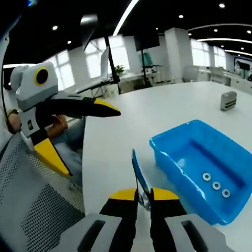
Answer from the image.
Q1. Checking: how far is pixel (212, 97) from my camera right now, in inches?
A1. It's 17.2 inches away.

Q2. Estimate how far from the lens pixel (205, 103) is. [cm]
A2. The depth is 38.1 centimetres.

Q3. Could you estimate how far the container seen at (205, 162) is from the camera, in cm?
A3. Its depth is about 15.5 centimetres.

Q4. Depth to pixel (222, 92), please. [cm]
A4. Roughly 50.0 centimetres from the viewpoint.

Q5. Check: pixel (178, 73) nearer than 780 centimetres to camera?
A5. Yes.

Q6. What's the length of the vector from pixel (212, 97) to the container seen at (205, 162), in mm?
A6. I'd say 473 millimetres.

